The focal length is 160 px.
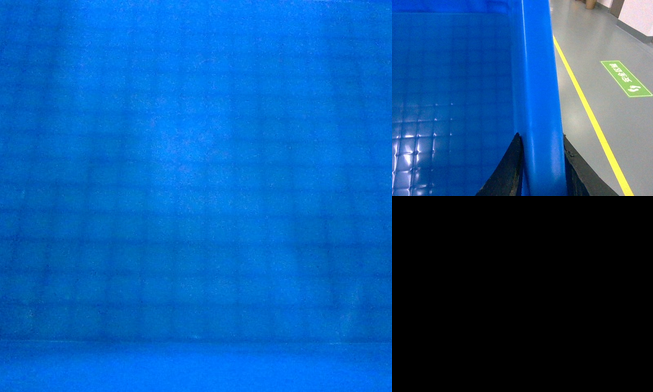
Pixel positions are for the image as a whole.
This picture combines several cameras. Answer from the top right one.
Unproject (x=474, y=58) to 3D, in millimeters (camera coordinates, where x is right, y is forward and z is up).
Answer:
(-77, 243, 64)

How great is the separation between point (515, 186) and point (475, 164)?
16.6 centimetres

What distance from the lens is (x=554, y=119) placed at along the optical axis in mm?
74

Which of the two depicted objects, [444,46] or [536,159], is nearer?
[536,159]

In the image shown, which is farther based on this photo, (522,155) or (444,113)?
(444,113)

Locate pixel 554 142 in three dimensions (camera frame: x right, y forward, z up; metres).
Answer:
(0.013, 0.072, -0.018)

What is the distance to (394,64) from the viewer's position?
231 mm

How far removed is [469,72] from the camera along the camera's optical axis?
0.783 feet

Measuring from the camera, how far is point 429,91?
0.748 feet

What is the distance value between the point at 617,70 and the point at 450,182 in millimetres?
2287

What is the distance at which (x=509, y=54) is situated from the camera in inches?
9.78

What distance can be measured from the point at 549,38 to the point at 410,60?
23.7 cm

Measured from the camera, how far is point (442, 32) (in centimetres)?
24.5

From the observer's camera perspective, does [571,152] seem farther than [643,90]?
No

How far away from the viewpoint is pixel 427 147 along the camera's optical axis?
8.35 inches

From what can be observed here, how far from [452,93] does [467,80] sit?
0.090 feet

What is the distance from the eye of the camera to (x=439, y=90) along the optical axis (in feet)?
0.75

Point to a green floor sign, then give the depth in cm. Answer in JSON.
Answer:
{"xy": [625, 78], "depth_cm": 193.4}
